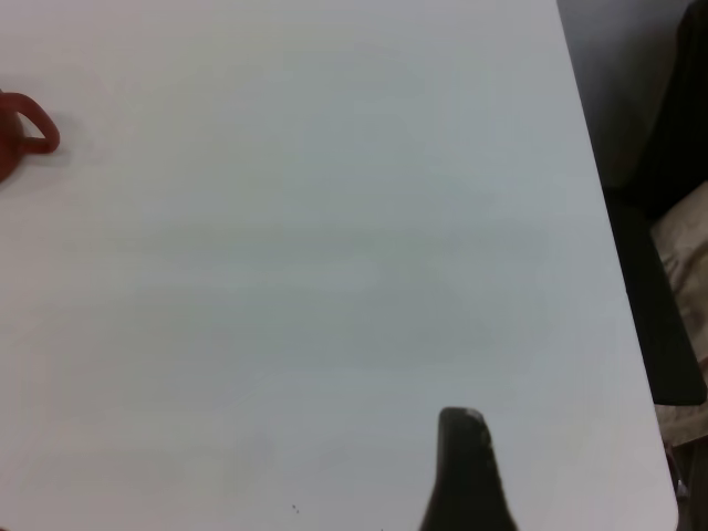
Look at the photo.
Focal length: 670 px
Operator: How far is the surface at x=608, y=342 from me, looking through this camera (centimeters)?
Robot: roughly 50.4 cm
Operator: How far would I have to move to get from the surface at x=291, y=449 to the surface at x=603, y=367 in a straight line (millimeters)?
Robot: roughly 233 mm
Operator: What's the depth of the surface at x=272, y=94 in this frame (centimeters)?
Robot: roughly 61.3 cm
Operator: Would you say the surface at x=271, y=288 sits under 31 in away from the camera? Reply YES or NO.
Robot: YES
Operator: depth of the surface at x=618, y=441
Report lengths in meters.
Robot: roughly 0.468 m
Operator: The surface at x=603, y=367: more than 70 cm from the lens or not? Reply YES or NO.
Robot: NO
